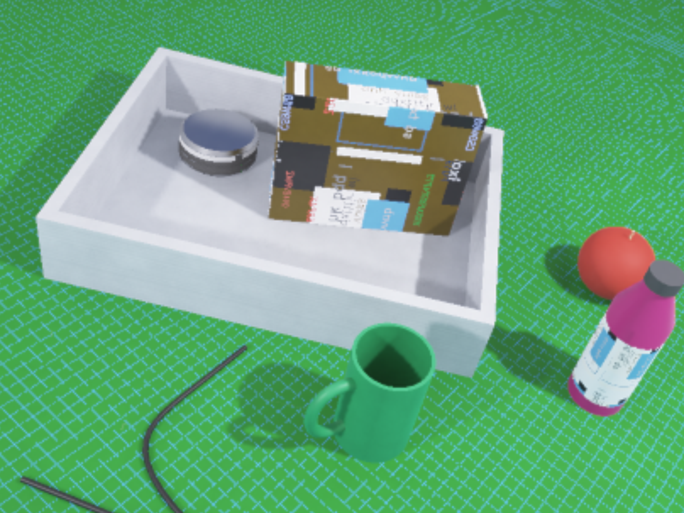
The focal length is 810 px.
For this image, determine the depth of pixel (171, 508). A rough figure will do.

609 mm

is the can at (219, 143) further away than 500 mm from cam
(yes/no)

Yes

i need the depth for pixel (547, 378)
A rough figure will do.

754 mm

